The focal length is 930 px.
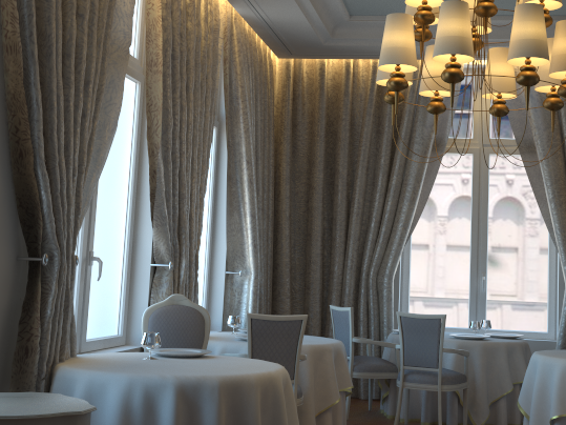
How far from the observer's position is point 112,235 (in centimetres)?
804

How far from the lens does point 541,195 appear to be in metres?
10.9

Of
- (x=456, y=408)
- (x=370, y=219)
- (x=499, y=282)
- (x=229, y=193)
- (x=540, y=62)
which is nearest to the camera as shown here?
(x=540, y=62)

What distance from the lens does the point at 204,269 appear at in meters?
10.2

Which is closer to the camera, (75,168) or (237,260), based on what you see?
(75,168)

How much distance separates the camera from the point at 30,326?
219 inches

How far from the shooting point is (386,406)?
9.83 m

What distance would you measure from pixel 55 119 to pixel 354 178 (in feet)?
20.6

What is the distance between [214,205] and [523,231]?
8.86 meters

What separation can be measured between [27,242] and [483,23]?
3256 millimetres

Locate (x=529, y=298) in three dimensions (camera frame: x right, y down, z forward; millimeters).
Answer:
(4622, 1602, 17355)

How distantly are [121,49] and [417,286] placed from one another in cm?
1192

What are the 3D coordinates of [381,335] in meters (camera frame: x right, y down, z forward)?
(1.15, 1.42, 10.90)

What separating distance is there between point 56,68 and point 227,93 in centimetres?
419

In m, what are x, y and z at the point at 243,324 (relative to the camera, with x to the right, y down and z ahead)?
(-0.43, 1.21, 10.27)

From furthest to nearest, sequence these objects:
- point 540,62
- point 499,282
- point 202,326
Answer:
point 499,282
point 202,326
point 540,62

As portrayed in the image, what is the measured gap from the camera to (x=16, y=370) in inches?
216

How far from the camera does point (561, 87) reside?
588cm

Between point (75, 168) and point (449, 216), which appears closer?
point (75, 168)

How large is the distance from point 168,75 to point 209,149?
1221 millimetres

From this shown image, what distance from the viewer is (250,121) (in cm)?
990

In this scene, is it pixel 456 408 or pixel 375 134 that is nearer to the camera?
pixel 456 408

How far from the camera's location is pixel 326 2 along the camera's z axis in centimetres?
968
